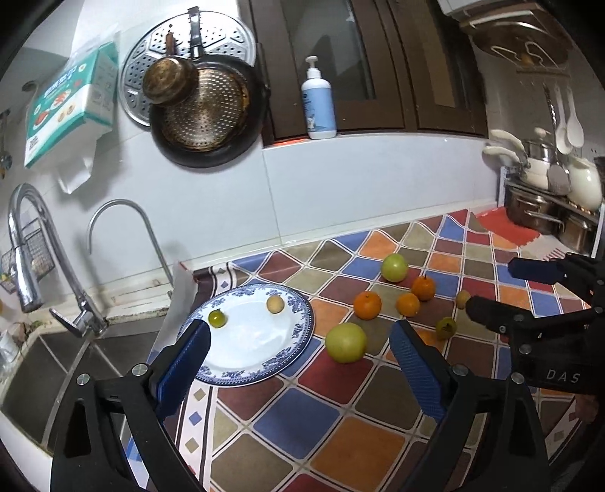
In this picture, how far from the camera is the spot at (409, 201)? (Unit: centimeters) Say it as you would aloud.
Fifty-one centimetres
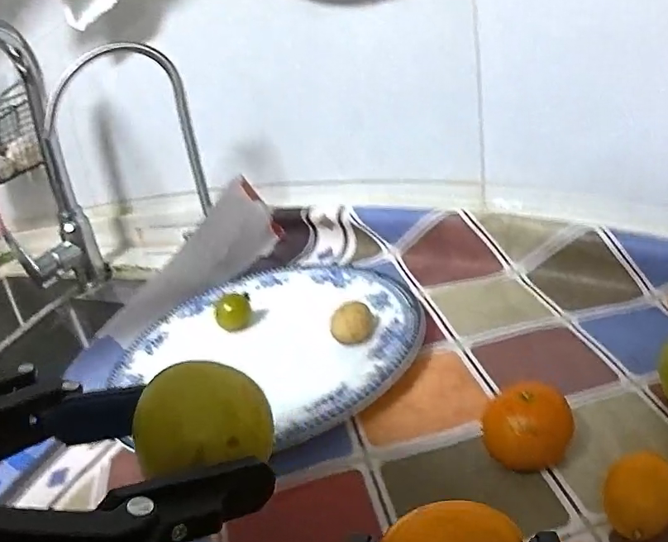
In this picture, how far from the camera is the spot at (590, 143)? (Unit: centimeters) Say it as you would aloud.
Thirty-four centimetres
